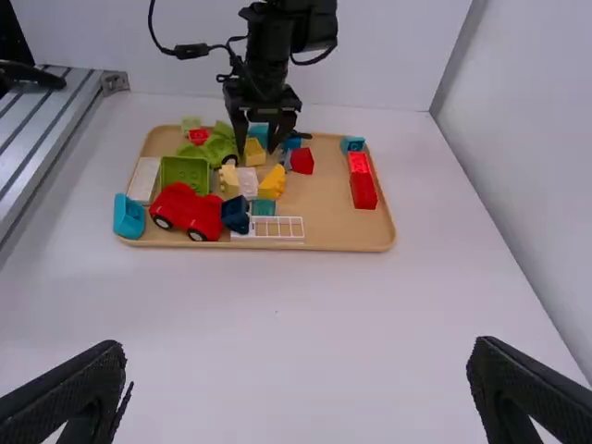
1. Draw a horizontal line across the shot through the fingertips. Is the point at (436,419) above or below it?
below
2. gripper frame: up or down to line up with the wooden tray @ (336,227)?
down
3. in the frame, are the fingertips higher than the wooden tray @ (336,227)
no
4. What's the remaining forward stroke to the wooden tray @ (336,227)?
39.6 cm
